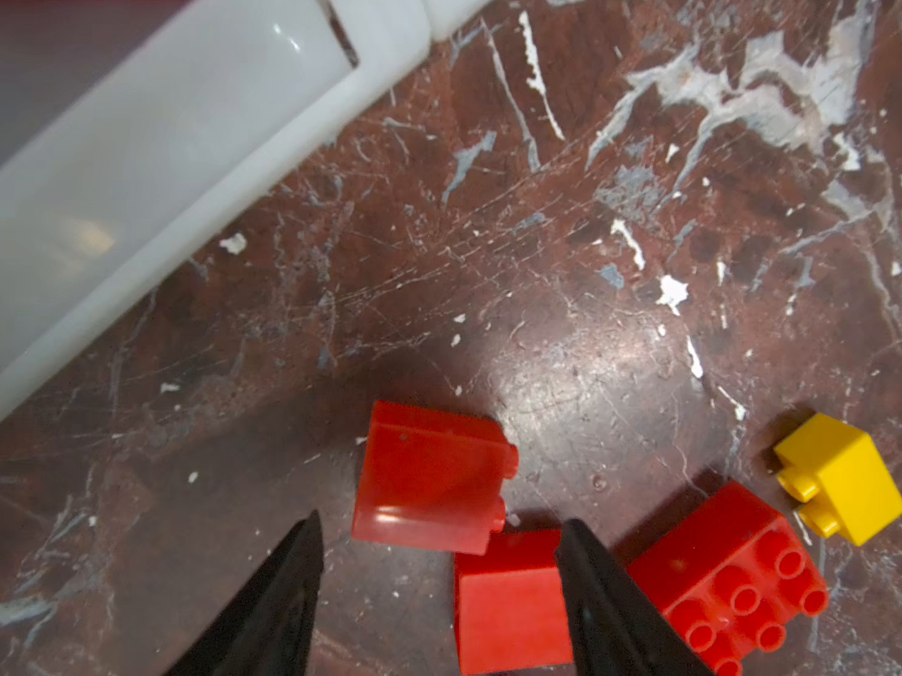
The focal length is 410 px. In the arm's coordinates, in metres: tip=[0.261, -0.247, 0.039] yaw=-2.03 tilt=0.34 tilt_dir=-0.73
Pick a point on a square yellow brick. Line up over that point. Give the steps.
Square yellow brick: pixel (834, 474)
Where the gripper would land: (431, 501)
Gap right in the picture ≈ 0.122 m
Gap up in the picture ≈ -0.001 m
Picture right, in the arm's axes = (cos(yaw), sin(yaw)) = (cos(-2.03), sin(-2.03)) = (-0.443, -0.896)
Picture up, in the arm's axes = (-sin(yaw), cos(yaw)) = (0.896, -0.443)
Move = gap right × picture right + gap up × picture up = 0.122 × (-0.443, -0.896) + (-0.001) × (0.896, -0.443) = (-0.055, -0.109) m
Goal = tip + move = (0.261, -0.247) + (-0.055, -0.109) = (0.206, -0.356) m
Distance to move = √((-0.055)² + (-0.109)²) = 0.122 m
Already lined up (within 0.02 m)? 0.122 ≥ 0.02, so no
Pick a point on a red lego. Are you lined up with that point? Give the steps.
Red lego: pixel (728, 575)
Where the gripper would land: (431, 501)
Gap right in the picture ≈ 0.088 m
Gap up in the picture ≈ -0.027 m
Picture right, in the arm's axes = (cos(yaw), sin(yaw)) = (cos(-2.03), sin(-2.03)) = (-0.443, -0.896)
Picture up, in the arm's axes = (-sin(yaw), cos(yaw)) = (0.896, -0.443)
Move = gap right × picture right + gap up × picture up = 0.088 × (-0.443, -0.896) + (-0.027) × (0.896, -0.443) = (-0.063, -0.067) m
Goal = tip + move = (0.261, -0.247) + (-0.063, -0.067) = (0.198, -0.314) m
Distance to move = √((-0.063)² + (-0.067)²) = 0.092 m
Lined up (within 0.02 m)? 0.092 ≥ 0.02, so no
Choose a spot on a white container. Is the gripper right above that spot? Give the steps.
White container: pixel (75, 132)
Where the gripper would land: (431, 501)
Gap right in the picture ≈ -0.057 m
Gap up in the picture ≈ 0.080 m
Picture right, in the arm's axes = (cos(yaw), sin(yaw)) = (cos(-2.03), sin(-2.03)) = (-0.443, -0.896)
Picture up, in the arm's axes = (-sin(yaw), cos(yaw)) = (0.896, -0.443)
Move = gap right × picture right + gap up × picture up = -0.057 × (-0.443, -0.896) + 0.080 × (0.896, -0.443) = (0.097, 0.016) m
Goal = tip + move = (0.261, -0.247) + (0.097, 0.016) = (0.358, -0.231) m
Distance to move = √(0.097² + 0.016²) = 0.098 m
Lined up (within 0.02 m)? 0.098 ≥ 0.02, so no
